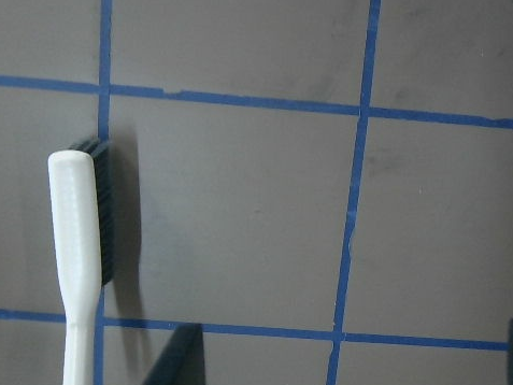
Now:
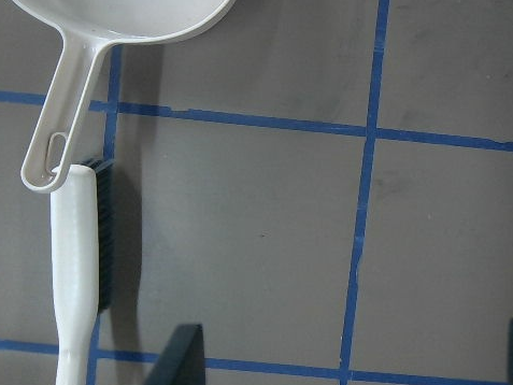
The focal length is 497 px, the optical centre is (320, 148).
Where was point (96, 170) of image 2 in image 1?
[93, 155]
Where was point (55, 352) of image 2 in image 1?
[63, 321]
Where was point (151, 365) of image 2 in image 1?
[155, 331]
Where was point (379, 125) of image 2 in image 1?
[372, 104]
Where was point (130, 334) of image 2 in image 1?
[133, 304]
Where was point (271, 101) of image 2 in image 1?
[264, 81]
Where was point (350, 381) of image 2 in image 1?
[343, 342]
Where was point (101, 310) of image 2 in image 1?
[104, 283]
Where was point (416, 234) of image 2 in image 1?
[407, 209]
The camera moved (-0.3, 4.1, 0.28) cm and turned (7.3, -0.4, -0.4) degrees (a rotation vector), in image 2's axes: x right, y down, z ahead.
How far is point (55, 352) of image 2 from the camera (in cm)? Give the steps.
In image 1: (63, 321)
Lens distortion: small
Corrected for the turn = (63, 321) rotated by (-7.3, 0.4, 0.4) degrees = (52, 393)
Shift in y = 393 - 352 = 41 px
Pixels from centre = 393 - 148 = 245 px
Depth = (focal length × move down - pixels from centre × move ahead) / shift = (497 × 4.1 - 245 × 0.28) / 41 = (2037.7 - 68.6) / 41 = 1969.1 / 41 = 48.0 cm
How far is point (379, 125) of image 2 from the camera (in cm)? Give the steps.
In image 1: (372, 104)
Lens distortion: small
Corrected for the turn = (372, 104) rotated by (-7.3, 0.4, 0.4) degrees = (375, 168)
Shift in y = 168 - 125 = 43 px
Pixels from centre = 168 - 148 = 20 px
Depth = (focal length × move down - pixels from centre × move ahead) / shift = (497 × 4.1 - 20 × 0.28) / 43 = (2037.7 - 5.6) / 43 = 2032.1 / 43 = 47.3 cm
